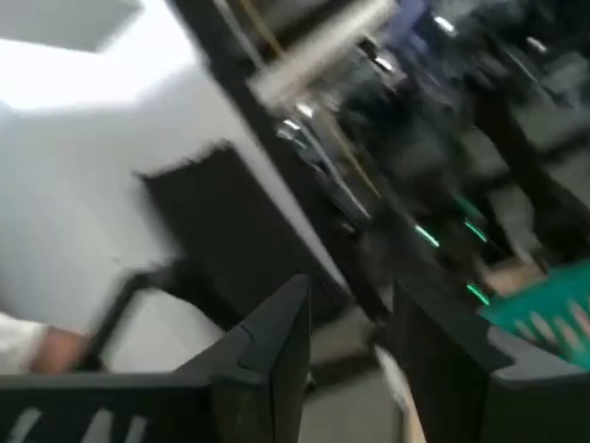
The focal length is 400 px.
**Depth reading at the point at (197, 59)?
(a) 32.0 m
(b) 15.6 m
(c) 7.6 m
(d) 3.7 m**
d

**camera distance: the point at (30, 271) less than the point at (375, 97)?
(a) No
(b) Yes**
b

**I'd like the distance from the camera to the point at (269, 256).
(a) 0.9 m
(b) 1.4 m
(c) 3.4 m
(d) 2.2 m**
c

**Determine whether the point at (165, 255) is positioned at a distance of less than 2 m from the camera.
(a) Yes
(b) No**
b

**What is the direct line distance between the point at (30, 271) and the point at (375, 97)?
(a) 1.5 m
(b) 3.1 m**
b

